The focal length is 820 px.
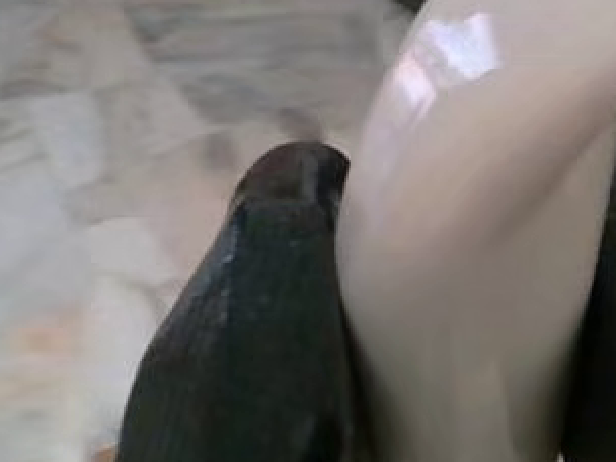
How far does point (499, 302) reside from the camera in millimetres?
62

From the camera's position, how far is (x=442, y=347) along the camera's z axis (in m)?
0.064

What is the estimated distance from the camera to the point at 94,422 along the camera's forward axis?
1.026m

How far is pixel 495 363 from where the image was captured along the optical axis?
0.065 metres

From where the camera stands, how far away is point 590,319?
0.221ft

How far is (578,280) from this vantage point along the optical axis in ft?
0.213

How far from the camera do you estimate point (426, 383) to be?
0.066m

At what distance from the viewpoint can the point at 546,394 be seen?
0.071m

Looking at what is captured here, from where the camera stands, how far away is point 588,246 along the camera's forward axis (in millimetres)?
64
